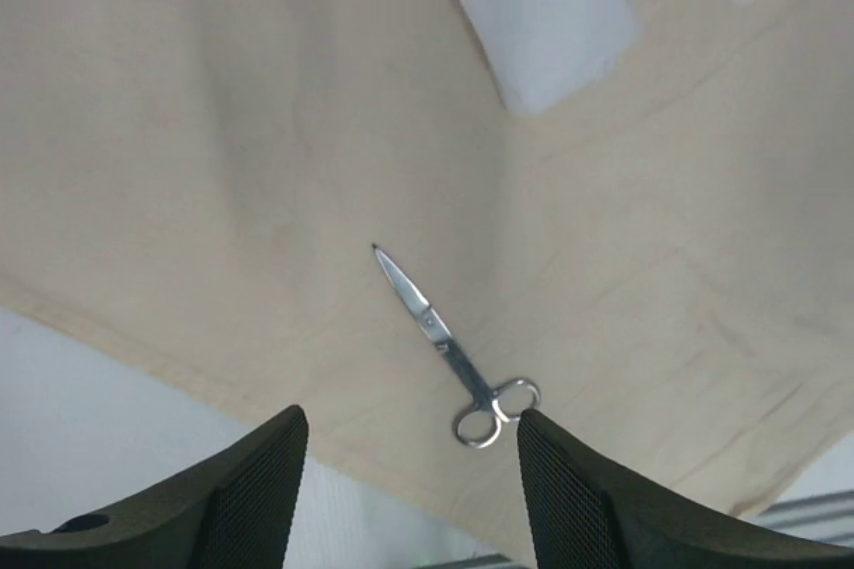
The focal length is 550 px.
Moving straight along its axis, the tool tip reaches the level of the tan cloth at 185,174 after 11.2 centimetres.
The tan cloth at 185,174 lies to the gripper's left.
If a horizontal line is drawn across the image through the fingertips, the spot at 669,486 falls below it.
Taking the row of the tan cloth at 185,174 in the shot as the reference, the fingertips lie below it.
